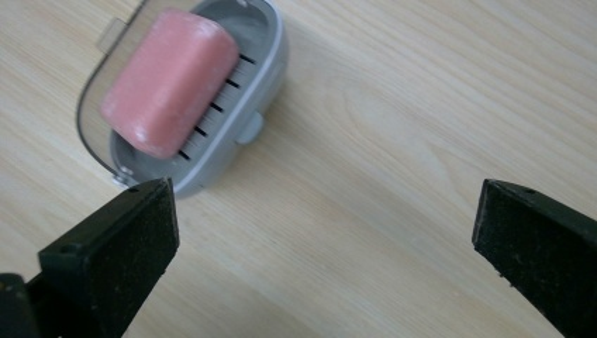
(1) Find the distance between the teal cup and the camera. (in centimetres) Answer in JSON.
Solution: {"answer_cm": null}
(2) Please tell me the depth of the spot at 352,82 as seen from the camera. (in centimetres) Answer in JSON.
Solution: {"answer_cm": 21.5}
(3) I'd like to know the distance between the spot at 558,58 and the grey soap dish seen at 264,59. (in centimetres) Answer in JSON.
Solution: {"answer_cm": 20.5}
